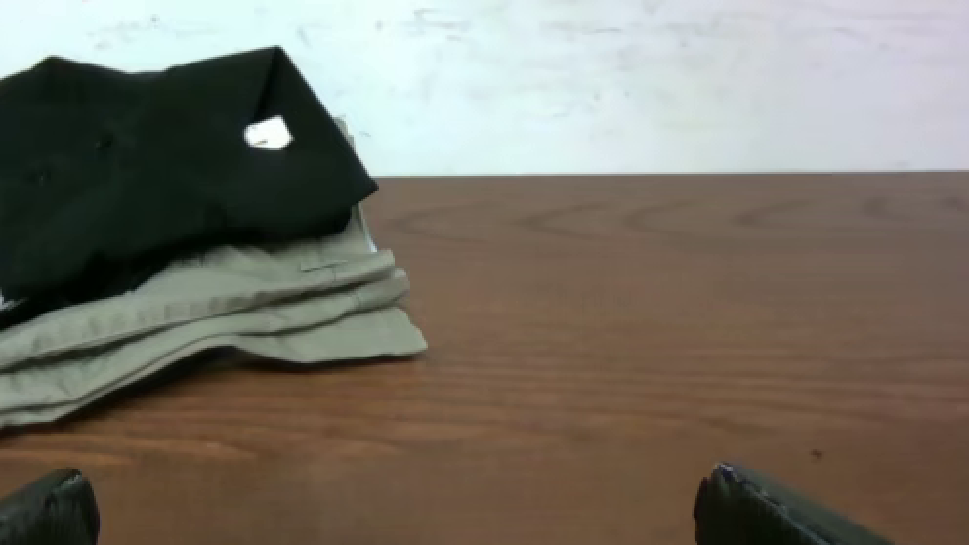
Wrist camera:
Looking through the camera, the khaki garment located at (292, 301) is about 0.36 m away.
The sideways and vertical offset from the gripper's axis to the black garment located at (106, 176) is 0.15 m left and 0.03 m down.
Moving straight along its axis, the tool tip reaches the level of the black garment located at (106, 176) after 0.25 m.
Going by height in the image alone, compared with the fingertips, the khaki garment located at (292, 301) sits higher.
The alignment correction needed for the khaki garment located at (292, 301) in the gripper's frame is 0.06 m left and 0.10 m down.
